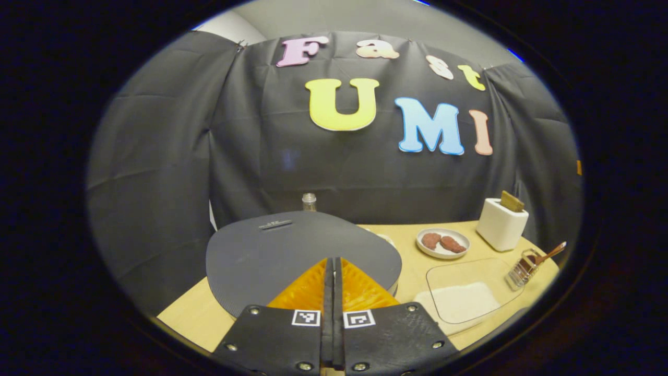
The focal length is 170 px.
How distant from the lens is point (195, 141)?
59.0cm

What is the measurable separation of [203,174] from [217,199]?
187mm

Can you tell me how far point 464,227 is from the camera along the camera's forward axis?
0.60m

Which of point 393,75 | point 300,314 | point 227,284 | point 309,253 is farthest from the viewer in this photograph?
point 393,75

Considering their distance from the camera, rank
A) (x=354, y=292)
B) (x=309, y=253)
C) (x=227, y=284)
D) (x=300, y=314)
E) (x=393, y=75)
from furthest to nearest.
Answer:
(x=393, y=75) > (x=309, y=253) > (x=227, y=284) > (x=354, y=292) > (x=300, y=314)

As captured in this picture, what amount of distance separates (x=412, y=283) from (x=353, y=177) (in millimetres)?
537

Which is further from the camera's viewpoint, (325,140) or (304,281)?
(325,140)

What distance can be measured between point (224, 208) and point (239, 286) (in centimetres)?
84.2

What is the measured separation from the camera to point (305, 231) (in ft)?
0.80

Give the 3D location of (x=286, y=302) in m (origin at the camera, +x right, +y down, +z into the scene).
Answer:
(-0.029, 0.078, 0.077)

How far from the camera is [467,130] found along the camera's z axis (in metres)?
0.64

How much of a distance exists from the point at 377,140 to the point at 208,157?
2.814 feet

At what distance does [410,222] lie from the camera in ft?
2.46

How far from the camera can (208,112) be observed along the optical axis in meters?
0.62

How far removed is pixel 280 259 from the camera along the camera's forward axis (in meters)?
0.17

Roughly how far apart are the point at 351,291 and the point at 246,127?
0.88 m

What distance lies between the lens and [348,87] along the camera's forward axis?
660mm

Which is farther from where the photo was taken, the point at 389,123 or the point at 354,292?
the point at 389,123

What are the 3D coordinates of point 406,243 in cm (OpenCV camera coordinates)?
(25.9, 21.7, 53.2)

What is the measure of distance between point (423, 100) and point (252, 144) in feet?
2.94

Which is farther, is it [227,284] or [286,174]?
[286,174]

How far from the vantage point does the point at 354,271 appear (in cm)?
12.0

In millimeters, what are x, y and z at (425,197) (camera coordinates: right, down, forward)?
(445, 40, 724)
